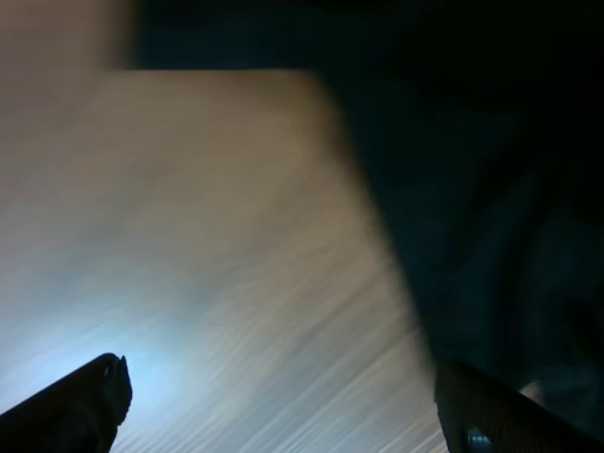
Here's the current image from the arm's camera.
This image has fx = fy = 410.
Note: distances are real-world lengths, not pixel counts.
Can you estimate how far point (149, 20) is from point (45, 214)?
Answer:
About 9.7 centimeters
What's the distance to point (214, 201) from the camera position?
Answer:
About 17.5 centimeters
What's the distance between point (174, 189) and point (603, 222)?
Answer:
About 17.8 centimeters
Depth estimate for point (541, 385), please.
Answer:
About 18.1 centimeters
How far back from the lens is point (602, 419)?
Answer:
About 18.3 centimeters
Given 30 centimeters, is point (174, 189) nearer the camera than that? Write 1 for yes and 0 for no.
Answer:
1
